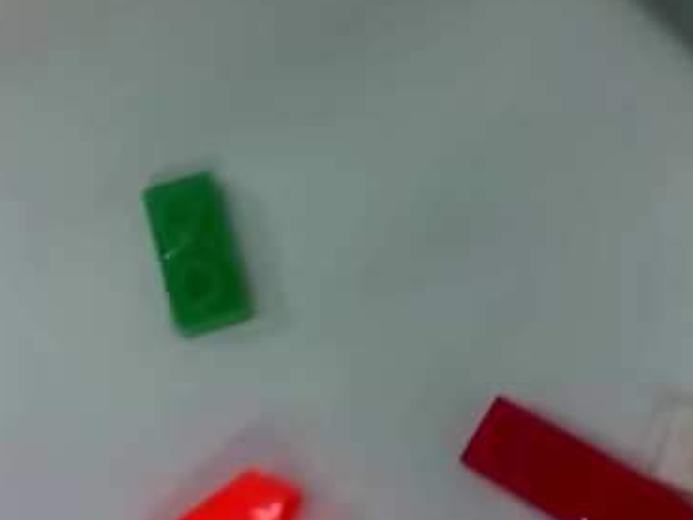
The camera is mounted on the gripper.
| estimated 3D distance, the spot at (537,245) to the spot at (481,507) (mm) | 55 |
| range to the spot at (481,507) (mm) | 226 |
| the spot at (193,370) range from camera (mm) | 238 |
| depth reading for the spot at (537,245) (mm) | 238 |
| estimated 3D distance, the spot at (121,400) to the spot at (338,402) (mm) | 46 |
